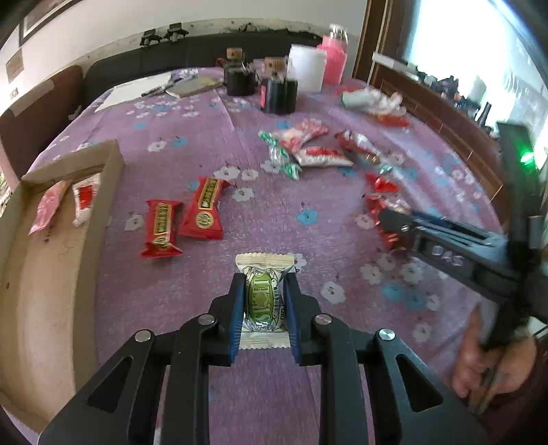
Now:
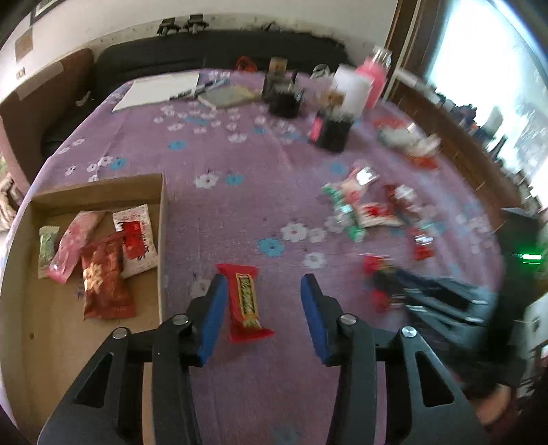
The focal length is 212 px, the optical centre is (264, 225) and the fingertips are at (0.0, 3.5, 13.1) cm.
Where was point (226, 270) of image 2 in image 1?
[152, 202]
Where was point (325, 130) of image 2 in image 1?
[270, 94]
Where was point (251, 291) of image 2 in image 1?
[166, 216]
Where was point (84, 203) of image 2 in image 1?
[58, 175]
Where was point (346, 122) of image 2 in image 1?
[289, 84]
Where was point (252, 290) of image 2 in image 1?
[168, 215]
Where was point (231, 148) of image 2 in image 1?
[183, 121]
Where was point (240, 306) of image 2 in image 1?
[154, 228]
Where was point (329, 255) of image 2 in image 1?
[261, 190]
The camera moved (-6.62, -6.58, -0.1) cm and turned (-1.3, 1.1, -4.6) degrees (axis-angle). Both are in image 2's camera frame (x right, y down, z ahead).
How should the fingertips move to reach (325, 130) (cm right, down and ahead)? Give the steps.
Match in image 1: (270, 94)
Lens distortion: too large to triangulate
Depth ≈ 26.5 cm
Right of the camera ≈ 8.6 cm
Down from the camera ≈ -13.2 cm
From the fingertips = (right, down, depth) − fingertips = (8.6, -13.2, 26.5) − (0.0, 3.5, 13.1) = (8.6, -16.7, 13.4) cm
Between the fingers? no
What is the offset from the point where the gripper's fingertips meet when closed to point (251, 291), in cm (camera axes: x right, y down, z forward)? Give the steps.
Match in image 1: (166, 216)
Lens distortion: small
Without the rotation = (166, 216) rotated by (1.3, -1.1, 4.6) degrees = (162, 203)
Shift in x = 162 − 251 = -89 px
Pixels from centre = 162 − 264 = -102 px
Depth = (focal length × move right − pixels from centre × move ahead) ÷ shift = (212 × (-6.62) − (-102) × (-0.1)) ÷ (-89) = (-1403.44 − 10.2) ÷ (-89) = -1413.64 ÷ (-89) = 15.9 cm
Right of the camera ≈ -1.0 cm
Down from the camera ≈ 5.1 cm
From the fingertips = (right, down, depth) − fingertips = (-1.0, 5.1, 15.9) − (0.0, 3.5, 13.1) = (-1.0, 1.6, 2.8) cm
Between the fingers? no
